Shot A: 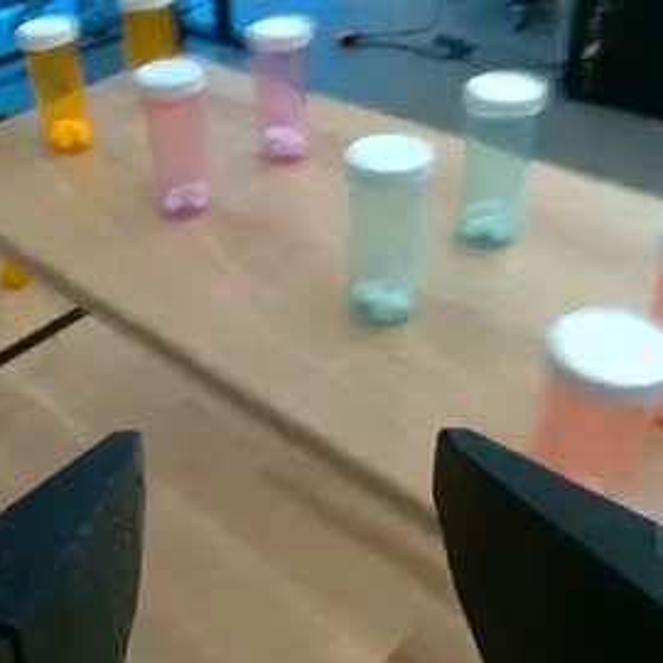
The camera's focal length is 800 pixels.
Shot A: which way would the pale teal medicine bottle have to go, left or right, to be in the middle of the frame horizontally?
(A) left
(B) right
(A)
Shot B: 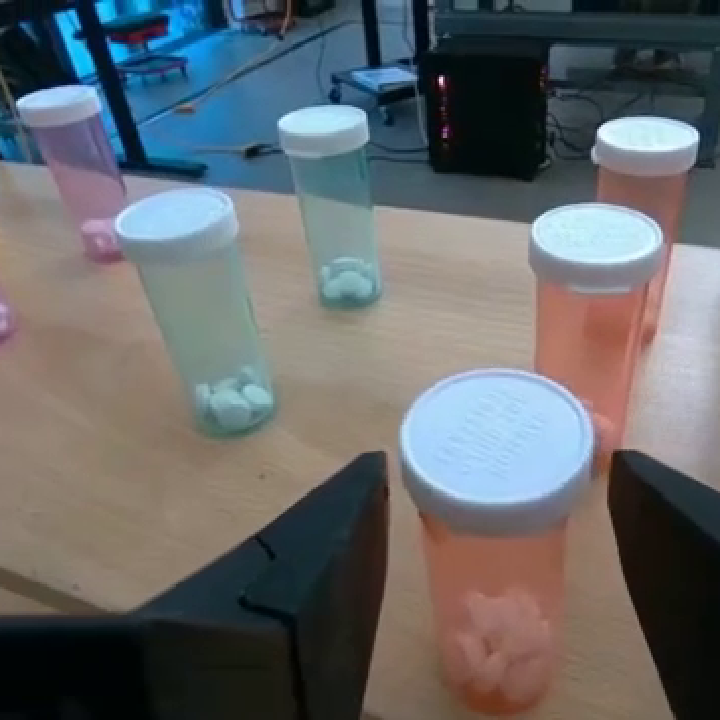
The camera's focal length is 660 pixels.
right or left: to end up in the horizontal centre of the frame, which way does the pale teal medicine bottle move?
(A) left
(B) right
(B)
